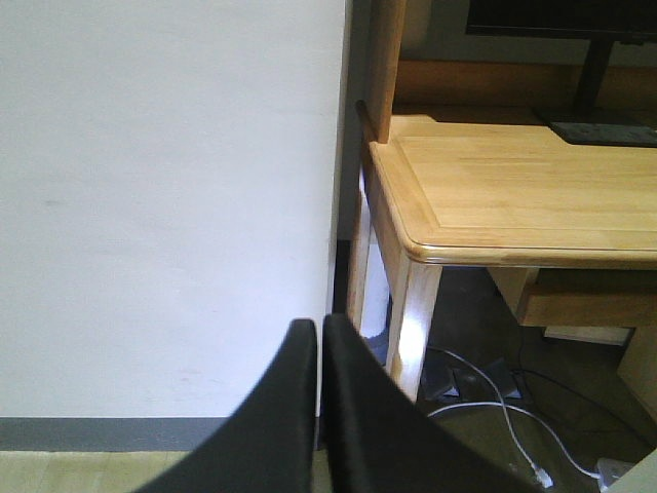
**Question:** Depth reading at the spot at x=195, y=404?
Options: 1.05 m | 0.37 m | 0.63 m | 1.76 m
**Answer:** 1.05 m

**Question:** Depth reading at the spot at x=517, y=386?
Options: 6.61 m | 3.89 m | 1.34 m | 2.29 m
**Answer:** 1.34 m

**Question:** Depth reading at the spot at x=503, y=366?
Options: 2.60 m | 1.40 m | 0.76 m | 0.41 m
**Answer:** 1.40 m

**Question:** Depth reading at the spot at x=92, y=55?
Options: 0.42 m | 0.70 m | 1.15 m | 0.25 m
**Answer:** 0.70 m

